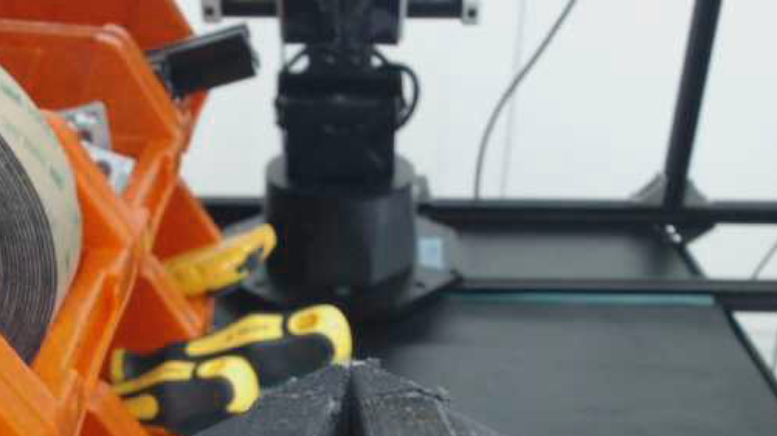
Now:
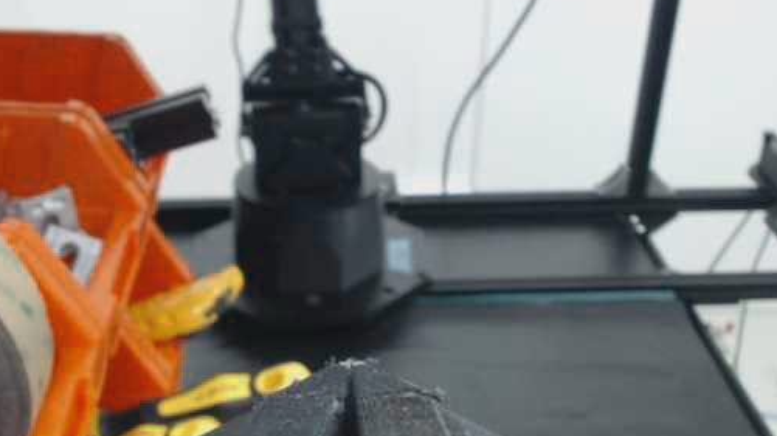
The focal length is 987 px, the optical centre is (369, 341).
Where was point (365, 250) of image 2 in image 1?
[397, 242]
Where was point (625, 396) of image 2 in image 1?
[663, 394]
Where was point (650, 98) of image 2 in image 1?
[689, 105]
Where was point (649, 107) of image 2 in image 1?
[688, 115]
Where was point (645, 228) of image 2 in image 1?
[682, 238]
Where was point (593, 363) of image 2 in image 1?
[629, 362]
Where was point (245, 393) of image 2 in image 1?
[277, 334]
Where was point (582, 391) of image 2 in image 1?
[618, 388]
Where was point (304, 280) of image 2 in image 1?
[334, 270]
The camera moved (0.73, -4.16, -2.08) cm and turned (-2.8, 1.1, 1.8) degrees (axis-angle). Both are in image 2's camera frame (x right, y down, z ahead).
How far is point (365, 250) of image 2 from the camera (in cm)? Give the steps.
Same point in image 1: (397, 242)
Lens distortion: small
With the camera's turn undone = (397, 242) rotated by (2.8, -1.1, -1.8) degrees = (374, 193)
Disparity in y = 193 - 250 = -57 px
Pixels from centre = 193 - 341 = -148 px
Depth = (focal length · move down - pixels from centre · move ahead) / disparity = (987 · (-4.16) - (-148) · (-2.08)) / (-57) = (-4105.92 - 307.84) / (-57) = -4413.76 / (-57) = 77.4 cm
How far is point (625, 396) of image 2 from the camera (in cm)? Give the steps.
Same point in image 1: (663, 394)
Lens distortion: small
With the camera's turn undone = (663, 394) rotated by (2.8, -1.1, -1.8) degrees = (643, 337)
Disparity in y = 337 - 396 = -59 px
Pixels from centre = 337 - 341 = -4 px
Depth = (focal length · move down - pixels from centre · move ahead) / disparity = (987 · (-4.16) - (-4) · (-2.08)) / (-59) = (-4105.92 - 8.32) / (-59) = -4114.24 / (-59) = 69.7 cm
